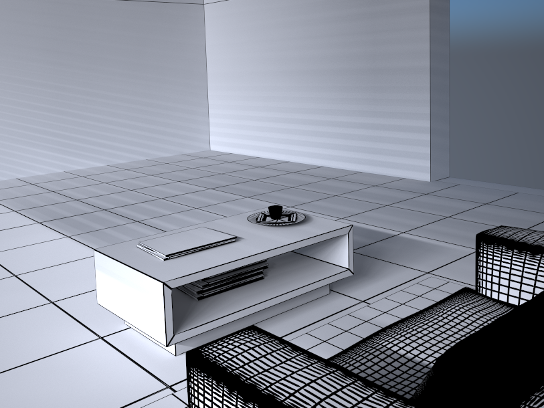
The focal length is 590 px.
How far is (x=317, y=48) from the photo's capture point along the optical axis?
704 centimetres

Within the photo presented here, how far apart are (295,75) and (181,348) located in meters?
5.26

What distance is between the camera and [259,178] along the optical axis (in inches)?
263

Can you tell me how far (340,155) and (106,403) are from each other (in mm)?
5130

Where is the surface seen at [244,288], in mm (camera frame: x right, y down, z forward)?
(-139, 423, 3058)

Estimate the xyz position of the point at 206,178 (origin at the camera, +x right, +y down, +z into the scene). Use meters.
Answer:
(-0.75, -0.29, 6.76)

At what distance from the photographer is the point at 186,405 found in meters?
2.33

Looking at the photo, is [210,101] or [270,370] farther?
[210,101]

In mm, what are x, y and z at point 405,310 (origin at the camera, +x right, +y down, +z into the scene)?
(680, 532, 3112)

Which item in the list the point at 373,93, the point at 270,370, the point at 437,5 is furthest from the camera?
the point at 373,93

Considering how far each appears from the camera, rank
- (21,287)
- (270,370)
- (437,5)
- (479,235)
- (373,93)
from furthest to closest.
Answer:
(373,93) → (437,5) → (21,287) → (479,235) → (270,370)

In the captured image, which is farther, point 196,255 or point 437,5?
point 437,5

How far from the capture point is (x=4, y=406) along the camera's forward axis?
92.7 inches

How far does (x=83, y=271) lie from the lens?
3.82 m

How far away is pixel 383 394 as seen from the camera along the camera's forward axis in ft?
4.41

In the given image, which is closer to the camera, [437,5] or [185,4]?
[437,5]

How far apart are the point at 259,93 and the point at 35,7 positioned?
3.06m

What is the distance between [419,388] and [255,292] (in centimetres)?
162

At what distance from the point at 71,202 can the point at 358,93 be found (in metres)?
3.35

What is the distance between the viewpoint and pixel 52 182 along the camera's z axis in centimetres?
685

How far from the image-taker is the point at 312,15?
6.99 metres

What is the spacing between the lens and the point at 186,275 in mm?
2562

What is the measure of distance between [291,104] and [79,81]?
2.78m
